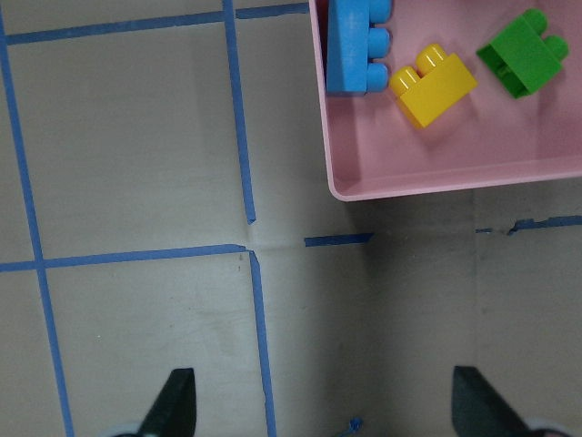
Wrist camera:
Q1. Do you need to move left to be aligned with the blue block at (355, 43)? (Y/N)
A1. N.

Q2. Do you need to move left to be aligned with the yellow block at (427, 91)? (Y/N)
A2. N.

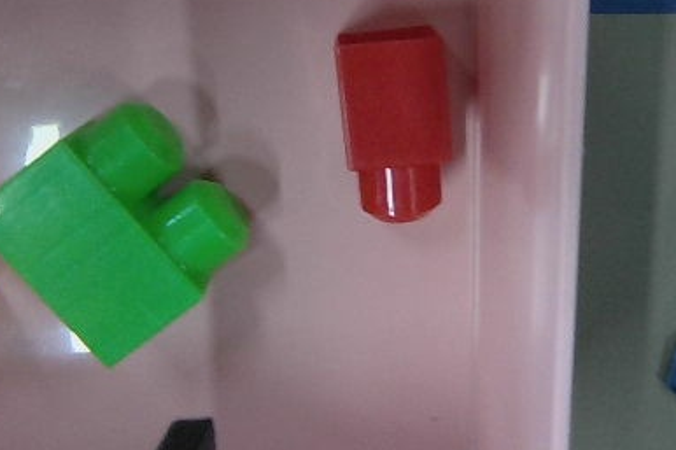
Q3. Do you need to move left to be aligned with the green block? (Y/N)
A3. Y.

